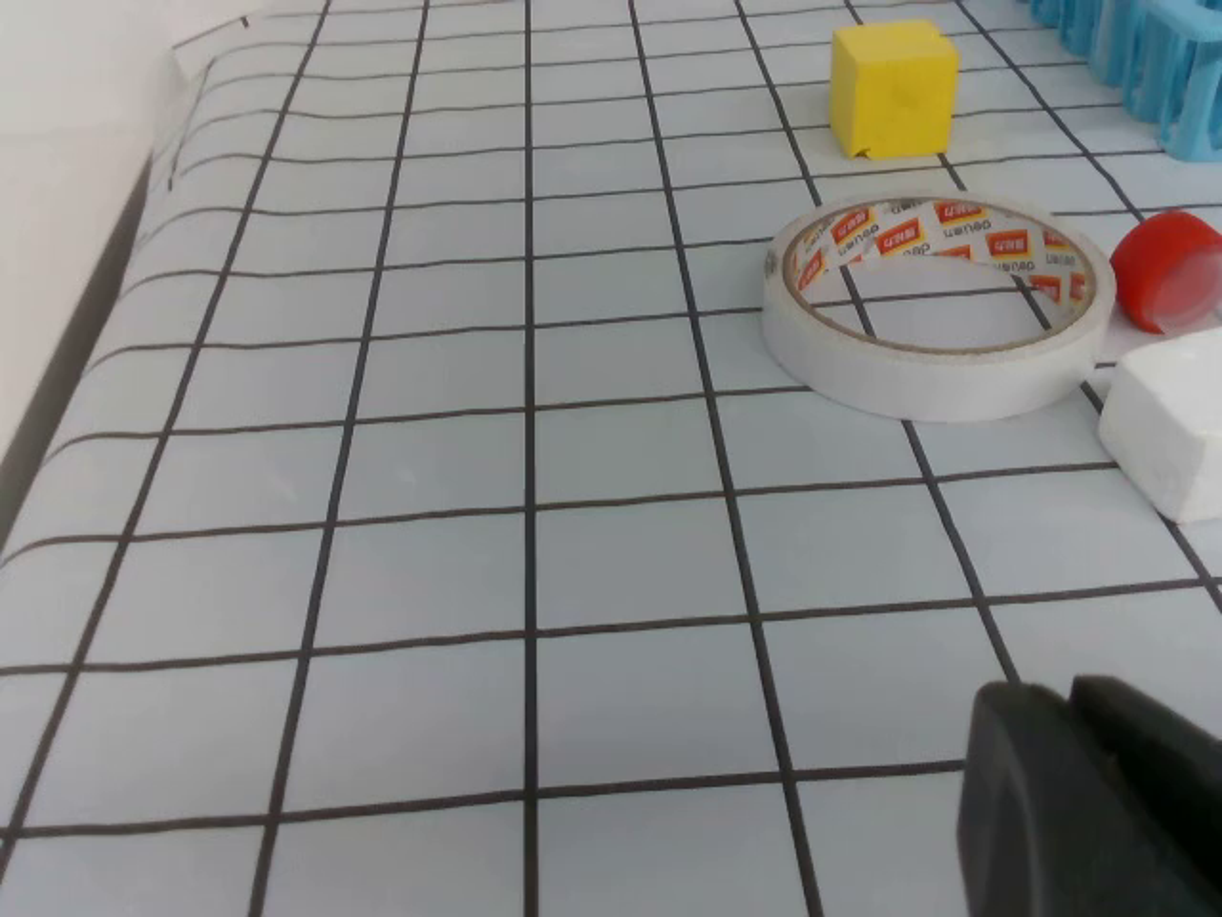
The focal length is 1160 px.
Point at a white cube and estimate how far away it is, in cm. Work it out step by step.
Location: (1159, 428)
Edge pixels: (1160, 342), (1160, 512)
Apparent size = 512 - 342 = 170 px
Physical size: about 4.0 cm
Distance = focal length * physical size / apparent size = 1160 * 4.0 / 170 = 27.3 cm
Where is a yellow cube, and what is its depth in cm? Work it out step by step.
Location: (892, 67)
Edge pixels: (831, 89), (953, 89)
Apparent size = 953 - 831 = 122 px
Physical size: about 4.5 cm
Distance = focal length * physical size / apparent size = 1160 * 4.5 / 122 = 42.8 cm
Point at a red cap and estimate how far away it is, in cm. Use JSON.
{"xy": [1169, 262], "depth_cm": 31.6}
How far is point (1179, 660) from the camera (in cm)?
24.3
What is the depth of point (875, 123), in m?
0.416
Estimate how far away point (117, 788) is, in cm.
23.2
